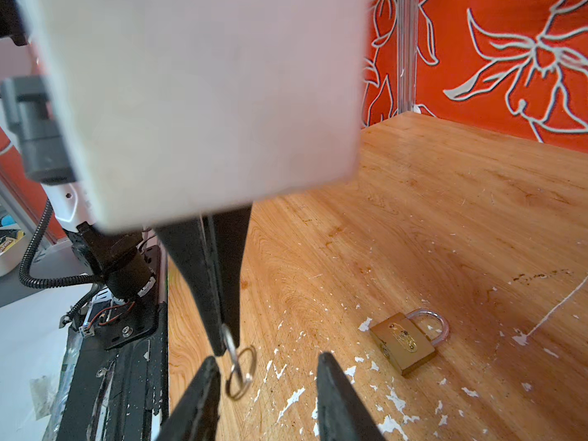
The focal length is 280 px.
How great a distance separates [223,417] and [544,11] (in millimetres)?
753

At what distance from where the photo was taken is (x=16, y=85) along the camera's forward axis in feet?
0.24

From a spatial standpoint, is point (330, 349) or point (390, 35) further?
point (390, 35)

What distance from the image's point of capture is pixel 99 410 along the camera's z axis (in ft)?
0.99

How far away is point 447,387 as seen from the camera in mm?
273

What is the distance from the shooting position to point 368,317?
0.34 m

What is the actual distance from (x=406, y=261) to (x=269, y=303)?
0.631ft

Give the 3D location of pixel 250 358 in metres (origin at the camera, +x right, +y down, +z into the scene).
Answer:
(-0.052, 0.148, 0.324)

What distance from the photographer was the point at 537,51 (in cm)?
53.7

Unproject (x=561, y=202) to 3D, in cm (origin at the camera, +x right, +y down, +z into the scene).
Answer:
(36.9, -2.4, 42.5)

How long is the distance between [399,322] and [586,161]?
1.431 feet

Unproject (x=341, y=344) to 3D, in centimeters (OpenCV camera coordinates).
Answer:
(5.0, 12.7, 32.0)

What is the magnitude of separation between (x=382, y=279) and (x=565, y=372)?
0.556ft

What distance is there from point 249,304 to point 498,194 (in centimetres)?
41.4

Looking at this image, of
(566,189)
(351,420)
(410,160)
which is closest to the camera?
(351,420)

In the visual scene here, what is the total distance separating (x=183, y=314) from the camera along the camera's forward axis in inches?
15.29

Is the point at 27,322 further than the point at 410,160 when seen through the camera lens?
No

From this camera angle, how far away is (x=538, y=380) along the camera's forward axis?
0.27 m

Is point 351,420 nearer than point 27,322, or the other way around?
point 351,420

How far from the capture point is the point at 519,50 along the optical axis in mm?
560

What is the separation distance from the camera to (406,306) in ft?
1.13

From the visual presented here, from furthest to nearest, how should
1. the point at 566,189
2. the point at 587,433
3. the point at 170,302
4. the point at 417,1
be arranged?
the point at 417,1, the point at 566,189, the point at 170,302, the point at 587,433

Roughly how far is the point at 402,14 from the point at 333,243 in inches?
25.32
